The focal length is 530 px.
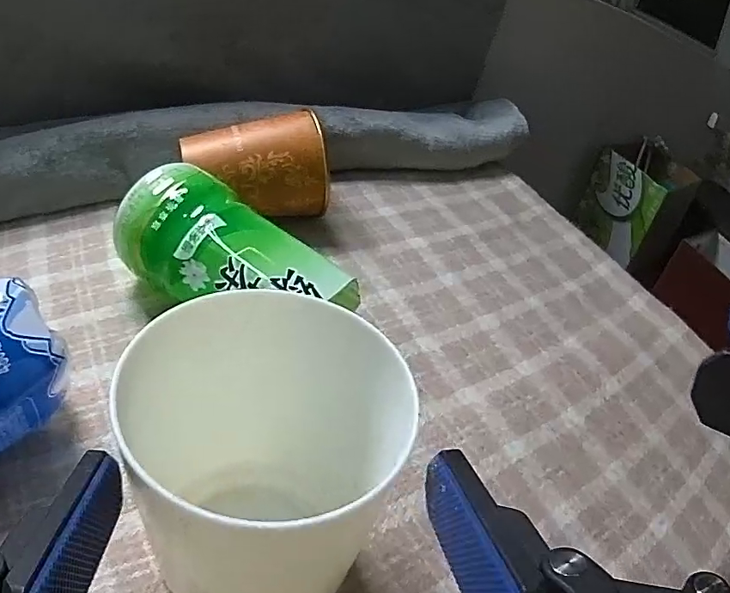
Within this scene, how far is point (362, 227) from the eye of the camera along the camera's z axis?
0.348 metres

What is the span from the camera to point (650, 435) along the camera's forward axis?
26.2 centimetres

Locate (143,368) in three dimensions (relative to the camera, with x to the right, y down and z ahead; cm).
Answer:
(-5.4, 1.8, 12.1)

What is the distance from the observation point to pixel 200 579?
0.380ft

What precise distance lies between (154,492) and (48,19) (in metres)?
0.303

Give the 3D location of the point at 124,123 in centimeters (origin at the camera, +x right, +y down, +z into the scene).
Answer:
(-14.8, -11.2, 29.6)

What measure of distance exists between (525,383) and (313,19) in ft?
0.939

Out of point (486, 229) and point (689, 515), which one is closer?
point (689, 515)

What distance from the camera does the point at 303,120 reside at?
11.70 inches

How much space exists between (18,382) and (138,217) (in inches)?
3.91

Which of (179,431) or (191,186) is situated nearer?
(179,431)

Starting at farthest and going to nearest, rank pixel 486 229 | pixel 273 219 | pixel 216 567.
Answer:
pixel 486 229, pixel 273 219, pixel 216 567

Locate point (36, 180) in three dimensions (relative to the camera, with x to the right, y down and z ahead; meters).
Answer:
(-0.195, -0.074, 0.270)

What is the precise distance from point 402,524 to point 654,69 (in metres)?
0.702

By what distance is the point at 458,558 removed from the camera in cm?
9.2

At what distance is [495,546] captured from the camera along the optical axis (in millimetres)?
79

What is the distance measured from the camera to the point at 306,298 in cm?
14.1

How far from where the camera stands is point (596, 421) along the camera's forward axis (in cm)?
26.1

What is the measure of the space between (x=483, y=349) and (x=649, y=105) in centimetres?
59.9

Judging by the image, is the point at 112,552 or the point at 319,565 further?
the point at 112,552

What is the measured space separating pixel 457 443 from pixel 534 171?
46.9cm

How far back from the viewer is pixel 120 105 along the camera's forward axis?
315mm

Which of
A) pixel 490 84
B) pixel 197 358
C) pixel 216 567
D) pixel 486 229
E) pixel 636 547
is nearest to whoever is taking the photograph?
pixel 216 567
